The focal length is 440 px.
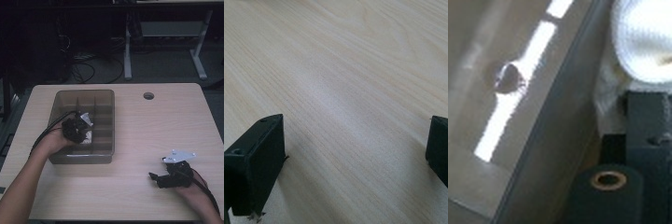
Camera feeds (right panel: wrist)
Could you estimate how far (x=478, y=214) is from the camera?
0.130 meters

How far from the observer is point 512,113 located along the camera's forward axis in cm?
12.7

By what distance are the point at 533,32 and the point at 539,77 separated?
0.013 meters

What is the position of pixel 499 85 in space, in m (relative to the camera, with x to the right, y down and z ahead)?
(-0.016, -0.008, 0.128)

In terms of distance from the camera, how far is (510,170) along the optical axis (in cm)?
12.8

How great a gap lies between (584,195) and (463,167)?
0.232ft

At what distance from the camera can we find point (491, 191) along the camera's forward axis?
129 mm

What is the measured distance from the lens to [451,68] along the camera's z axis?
0.131 m

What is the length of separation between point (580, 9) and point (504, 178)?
52 millimetres

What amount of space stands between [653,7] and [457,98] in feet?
0.251

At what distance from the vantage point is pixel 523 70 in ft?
0.414

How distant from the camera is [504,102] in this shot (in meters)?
0.128

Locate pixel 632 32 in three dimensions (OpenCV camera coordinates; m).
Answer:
(0.012, -0.013, 0.071)

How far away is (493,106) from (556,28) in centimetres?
2.8

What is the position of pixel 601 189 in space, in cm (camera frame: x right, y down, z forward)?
(0.7, 1.2, 6.9)

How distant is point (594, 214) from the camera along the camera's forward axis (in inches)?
2.48

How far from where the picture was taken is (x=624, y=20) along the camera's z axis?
0.070 meters
